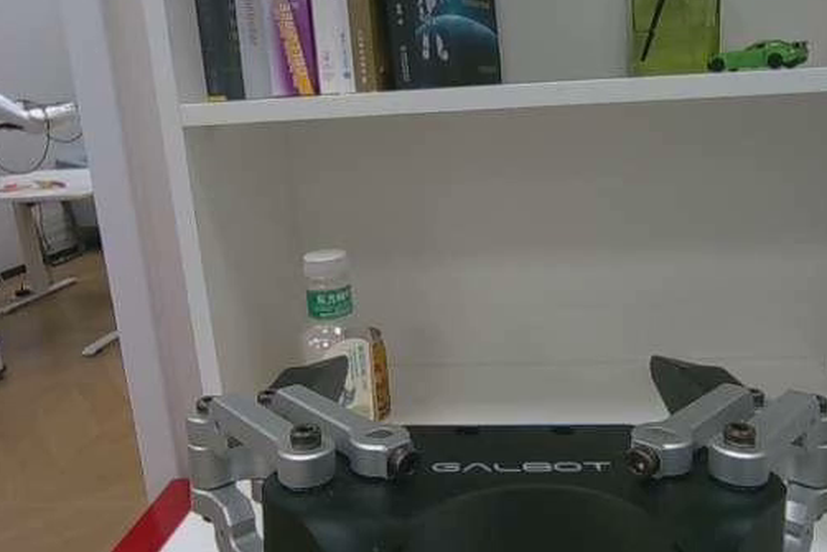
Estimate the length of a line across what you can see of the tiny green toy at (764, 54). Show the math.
True size ~ 8.1 cm
Edges: (711, 58), (808, 52)
Size in pixels = sqrt((808 - 711)**2 + (58 - 52)**2) = 97 px
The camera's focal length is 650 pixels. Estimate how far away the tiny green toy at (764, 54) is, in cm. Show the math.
Distance = focal length * true size / size in pixels = 650 * 8.1 / 97 = 54.3 cm
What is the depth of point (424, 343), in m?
0.772
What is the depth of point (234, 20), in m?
0.557
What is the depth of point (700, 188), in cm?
71.1
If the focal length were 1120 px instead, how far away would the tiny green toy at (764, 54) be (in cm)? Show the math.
Distance = focal length * true size / size in pixels = 1120 * 8.1 / 97 = 93.5 cm
